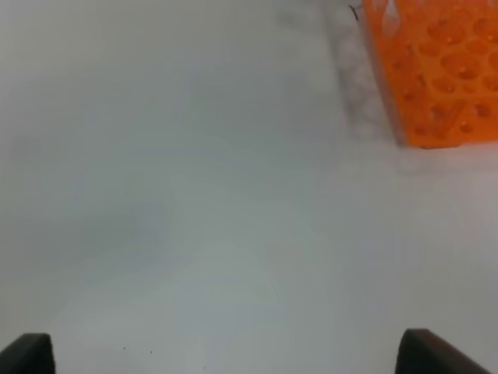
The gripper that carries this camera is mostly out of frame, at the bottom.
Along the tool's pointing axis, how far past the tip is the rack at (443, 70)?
~32.5 cm.
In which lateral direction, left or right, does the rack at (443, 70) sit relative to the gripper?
Right.
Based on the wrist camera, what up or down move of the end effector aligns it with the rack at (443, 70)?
1.9 cm up.
